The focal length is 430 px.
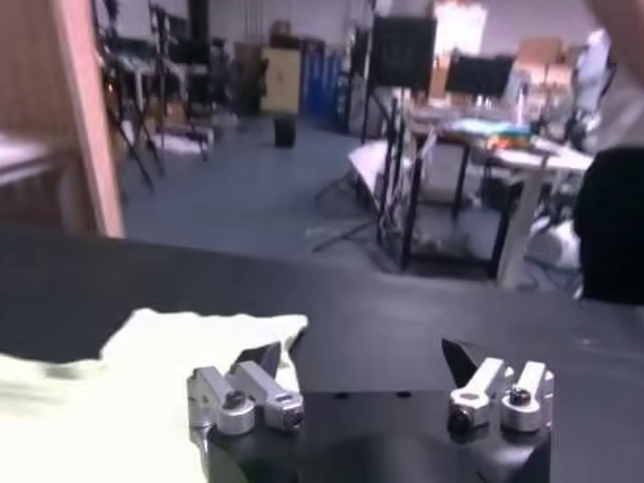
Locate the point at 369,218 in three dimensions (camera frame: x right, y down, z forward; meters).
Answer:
(0.344, -0.165, 3.117)

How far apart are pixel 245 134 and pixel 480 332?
5624mm

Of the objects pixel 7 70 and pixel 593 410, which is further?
pixel 7 70

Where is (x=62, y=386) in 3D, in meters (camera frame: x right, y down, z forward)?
(-0.195, 0.109, 0.329)

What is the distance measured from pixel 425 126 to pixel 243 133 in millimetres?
3975

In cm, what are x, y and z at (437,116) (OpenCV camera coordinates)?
(68.4, -74.0, 253.2)

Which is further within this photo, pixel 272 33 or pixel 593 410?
pixel 272 33

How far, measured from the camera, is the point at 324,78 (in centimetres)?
744.2

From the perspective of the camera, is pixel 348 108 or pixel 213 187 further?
pixel 348 108

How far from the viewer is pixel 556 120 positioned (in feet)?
8.267

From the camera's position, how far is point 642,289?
64.0 cm

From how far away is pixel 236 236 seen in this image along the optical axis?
2.679 m

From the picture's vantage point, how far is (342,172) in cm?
426.0

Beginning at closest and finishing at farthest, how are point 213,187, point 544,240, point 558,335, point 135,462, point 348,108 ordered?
point 135,462
point 558,335
point 544,240
point 213,187
point 348,108

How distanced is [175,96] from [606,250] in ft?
18.092

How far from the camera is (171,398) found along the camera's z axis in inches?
12.80

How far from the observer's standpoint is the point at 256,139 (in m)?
5.435

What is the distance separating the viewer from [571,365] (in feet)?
1.290

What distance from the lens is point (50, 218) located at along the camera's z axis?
1272mm

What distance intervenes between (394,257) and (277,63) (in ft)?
19.308

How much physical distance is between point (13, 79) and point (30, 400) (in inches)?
56.11

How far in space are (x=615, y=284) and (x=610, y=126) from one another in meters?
0.259

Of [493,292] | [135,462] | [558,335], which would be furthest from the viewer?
[493,292]
